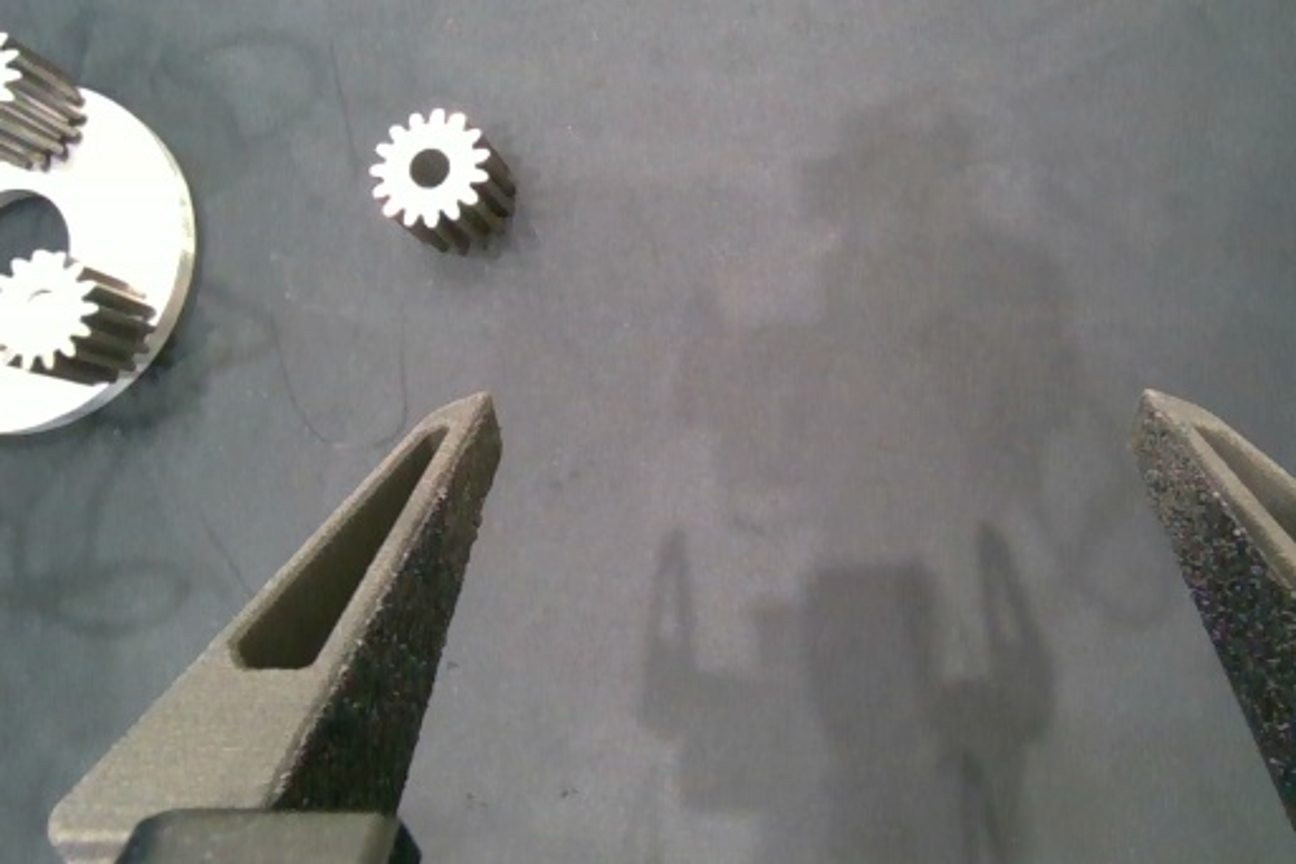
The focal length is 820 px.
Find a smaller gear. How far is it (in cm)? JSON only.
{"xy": [74, 319], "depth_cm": 27.5}
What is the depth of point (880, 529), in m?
0.27
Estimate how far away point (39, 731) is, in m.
0.29
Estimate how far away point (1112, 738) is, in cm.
25.9
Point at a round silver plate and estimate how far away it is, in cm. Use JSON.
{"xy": [117, 188], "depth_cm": 30.6}
